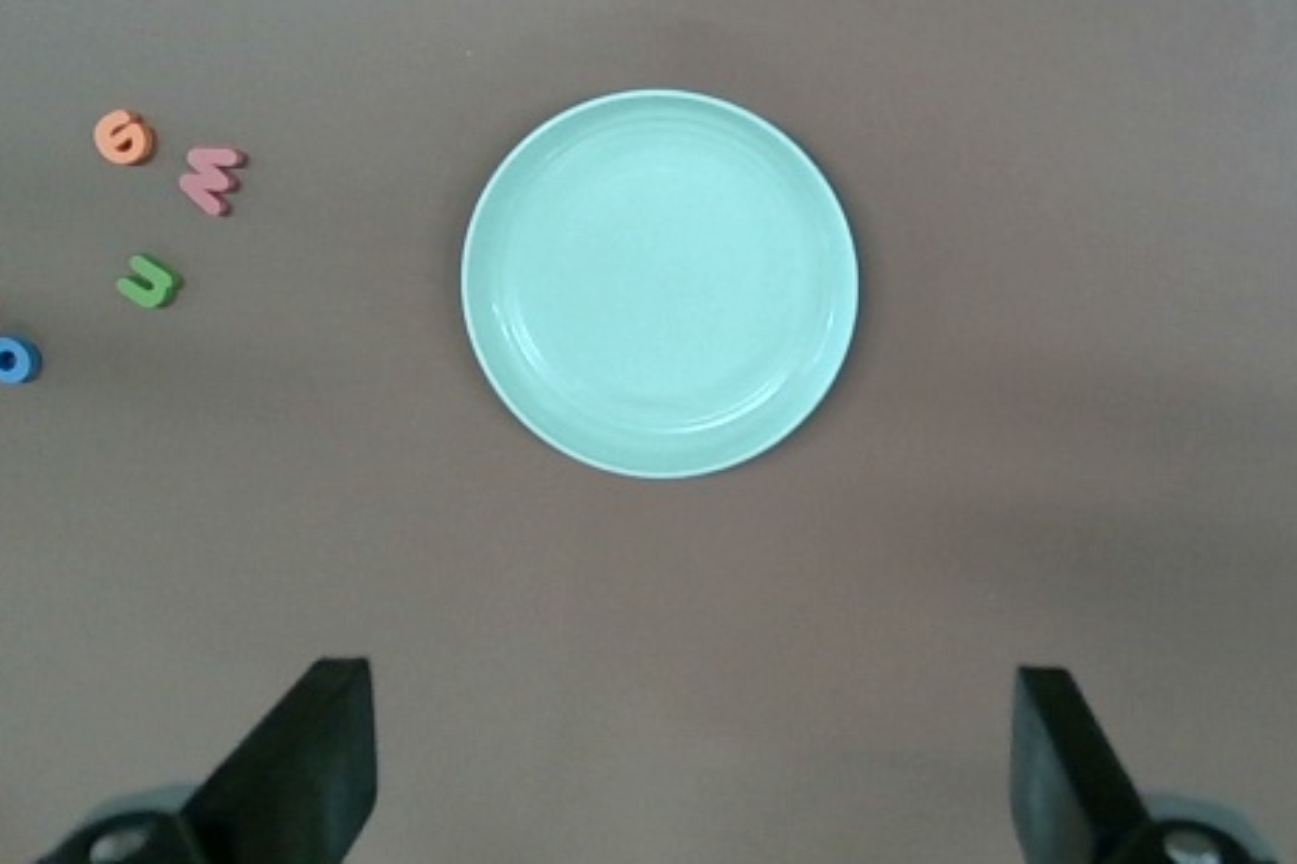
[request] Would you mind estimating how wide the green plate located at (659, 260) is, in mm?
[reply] 199
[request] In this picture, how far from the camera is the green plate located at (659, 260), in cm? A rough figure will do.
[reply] 57
